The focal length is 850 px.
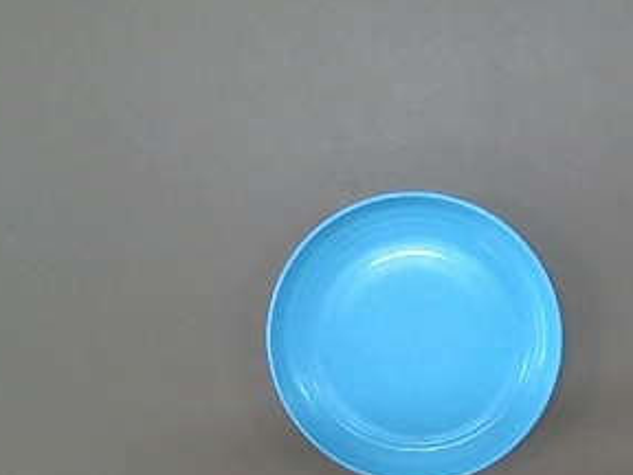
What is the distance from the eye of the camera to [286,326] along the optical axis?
0.581 meters

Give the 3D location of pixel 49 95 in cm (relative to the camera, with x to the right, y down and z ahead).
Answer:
(-17.9, -9.5, 62.1)

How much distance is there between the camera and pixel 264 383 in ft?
1.979

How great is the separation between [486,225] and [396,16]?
15.3cm

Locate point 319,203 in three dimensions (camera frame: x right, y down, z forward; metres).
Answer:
(0.004, -0.023, 0.595)

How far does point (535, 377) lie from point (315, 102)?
238mm

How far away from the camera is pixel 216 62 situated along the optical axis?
603 millimetres

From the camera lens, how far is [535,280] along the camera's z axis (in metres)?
0.551

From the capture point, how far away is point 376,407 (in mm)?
585

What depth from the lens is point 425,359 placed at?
580 mm

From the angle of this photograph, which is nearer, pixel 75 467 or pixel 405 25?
pixel 405 25

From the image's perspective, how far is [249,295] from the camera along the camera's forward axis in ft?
1.980

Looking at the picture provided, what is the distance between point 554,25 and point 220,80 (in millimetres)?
228

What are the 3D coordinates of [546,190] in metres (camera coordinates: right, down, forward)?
(0.157, -0.032, 0.571)

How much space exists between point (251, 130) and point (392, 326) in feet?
0.539

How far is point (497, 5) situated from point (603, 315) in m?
0.221

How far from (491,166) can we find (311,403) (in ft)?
0.668

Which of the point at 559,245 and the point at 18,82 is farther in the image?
the point at 18,82

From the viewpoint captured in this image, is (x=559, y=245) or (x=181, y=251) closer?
(x=559, y=245)

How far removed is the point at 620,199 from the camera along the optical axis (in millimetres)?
564

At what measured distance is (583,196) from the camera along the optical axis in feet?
1.863
